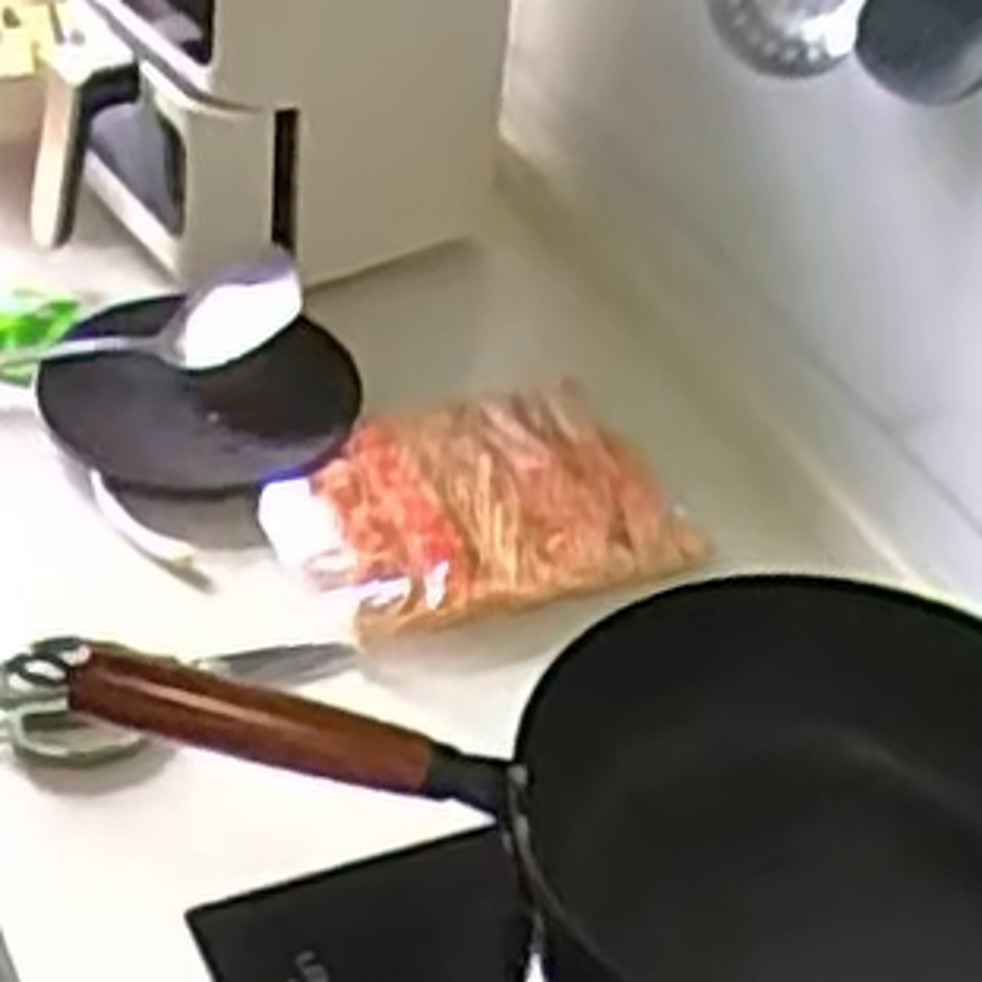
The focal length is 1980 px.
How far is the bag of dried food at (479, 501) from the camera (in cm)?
123.2
